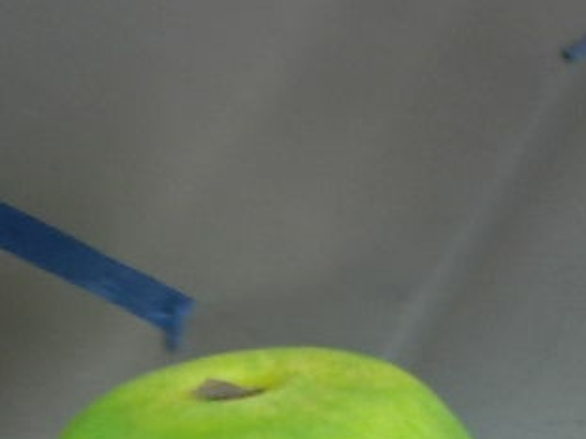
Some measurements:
the spot at (558, 191) distance from lens - 23.3 cm
the spot at (522, 262) distance from lens - 23.4 cm
the spot at (123, 398) distance from lens - 18.6 cm
the spot at (560, 400) distance from lens - 24.3 cm
the spot at (66, 176) distance from lens - 20.3 cm
